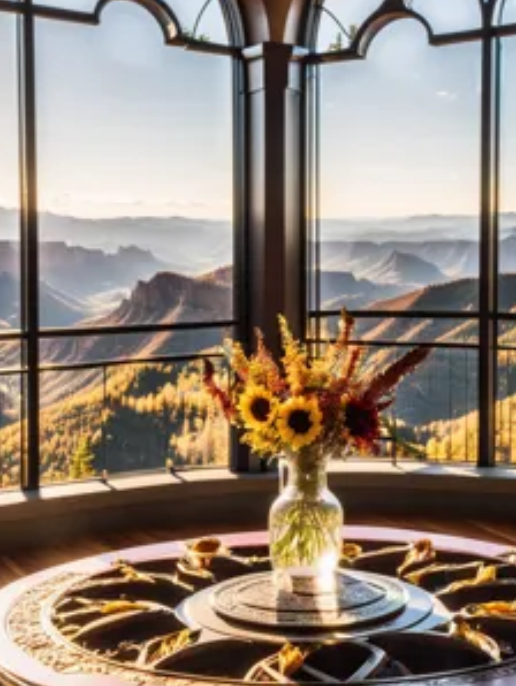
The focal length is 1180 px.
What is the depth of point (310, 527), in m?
2.34
